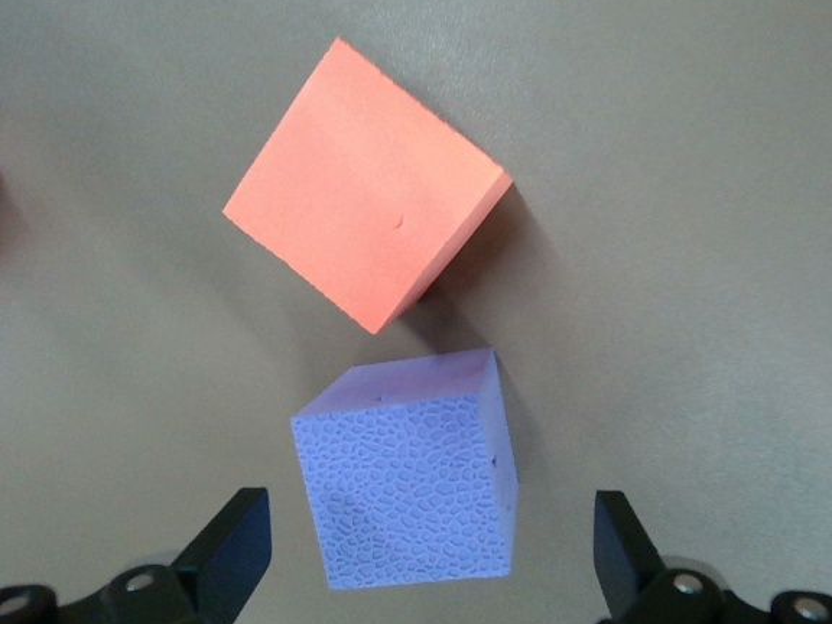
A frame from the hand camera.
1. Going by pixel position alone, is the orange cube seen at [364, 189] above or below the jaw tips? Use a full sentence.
The orange cube seen at [364, 189] appears above the jaw tips in the shot.
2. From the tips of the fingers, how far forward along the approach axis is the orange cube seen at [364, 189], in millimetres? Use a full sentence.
The fingertips would draw even with the orange cube seen at [364, 189] after a forward move of 6 mm.
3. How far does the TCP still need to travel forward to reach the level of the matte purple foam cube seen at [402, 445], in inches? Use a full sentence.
Along the tool axis, the matte purple foam cube seen at [402, 445] sits beyond the tool tip by 0.4 in.
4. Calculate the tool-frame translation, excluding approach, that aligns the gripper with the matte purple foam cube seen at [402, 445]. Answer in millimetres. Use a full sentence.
It's 9 mm left and 20 mm up in the gripper's frame.
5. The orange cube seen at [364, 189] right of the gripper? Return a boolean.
False
